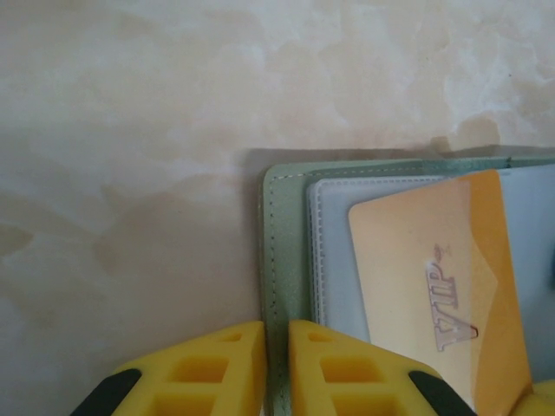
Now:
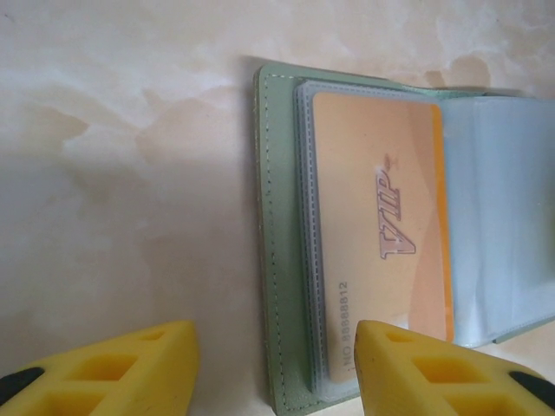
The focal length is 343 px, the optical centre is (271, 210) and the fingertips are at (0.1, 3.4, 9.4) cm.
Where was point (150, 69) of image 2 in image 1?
[110, 161]
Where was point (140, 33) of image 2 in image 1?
[99, 118]
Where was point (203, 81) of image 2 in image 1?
[176, 170]
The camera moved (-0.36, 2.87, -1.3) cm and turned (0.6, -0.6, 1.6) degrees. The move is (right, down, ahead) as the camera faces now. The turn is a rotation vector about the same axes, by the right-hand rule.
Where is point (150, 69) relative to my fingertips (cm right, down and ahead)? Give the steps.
Match in image 1: (110, 161)
Lens distortion: small
Corrected for the turn = (110, 161) rotated by (-0.6, 0.6, -1.6) degrees = (113, 169)
Parallax in y = 169 − 69 = 100 px
Pixels from centre = 169 − 210 = -41 px
Depth = (focal length × move down − pixels from centre × move ahead) ÷ parallax = (343 × 2.87 − (-41) × (-1.3)) ÷ 100 = (984.41 − 53.3) ÷ 100 = 931.11 ÷ 100 = 9.3 cm
Right of the camera = (x − centre x) × depth ÷ focal length = (150 − 271) × 9.3 ÷ 343 = -3.3 cm
Down from the camera = (y − centre y) × depth ÷ focal length = (69 − 210) × 9.3 ÷ 343 = -3.8 cm
Offset = (right, down, depth) − fingertips = (-3.3, -3.8, 9.3) − (0.1, 3.4, 9.4) = (-3.4, -7.2, -0.1) cm
Between the fingers? no
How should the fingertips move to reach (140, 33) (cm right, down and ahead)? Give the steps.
Match in image 1: (99, 118)
Lens distortion: small
Corrected for the turn = (99, 118) rotated by (-0.6, 0.6, -1.6) degrees = (101, 127)
Parallax in y = 127 − 33 = 94 px
Pixels from centre = 127 − 210 = -83 px
Depth = (focal length × move down − pixels from centre × move ahead) ÷ parallax = (343 × 2.87 − (-83) × (-1.3)) ÷ 94 = (984.41 − 107.9) ÷ 94 = 876.51 ÷ 94 = 9.3 cm
Right of the camera = (x − centre x) × depth ÷ focal length = (140 − 271) × 9.3 ÷ 343 = -3.6 cm
Down from the camera = (y − centre y) × depth ÷ focal length = (33 − 210) × 9.3 ÷ 343 = -4.8 cm
Offset = (right, down, depth) − fingertips = (-3.6, -4.8, 9.3) − (0.1, 3.4, 9.4) = (-3.7, -8.2, -0.1) cm
Between the fingers? no
